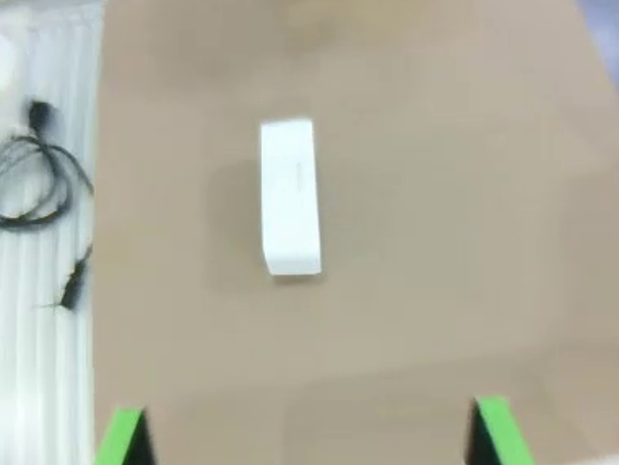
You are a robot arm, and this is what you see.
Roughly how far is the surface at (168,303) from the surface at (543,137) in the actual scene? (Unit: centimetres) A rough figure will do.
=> 42 centimetres.
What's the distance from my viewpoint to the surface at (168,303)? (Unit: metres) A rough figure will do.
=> 0.55 metres.
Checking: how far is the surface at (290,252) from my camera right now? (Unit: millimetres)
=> 494 millimetres.
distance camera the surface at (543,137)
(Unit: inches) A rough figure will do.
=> 24 inches.
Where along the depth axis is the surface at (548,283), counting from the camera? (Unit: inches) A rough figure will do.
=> 21 inches.
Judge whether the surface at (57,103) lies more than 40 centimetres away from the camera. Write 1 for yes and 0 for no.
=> 1
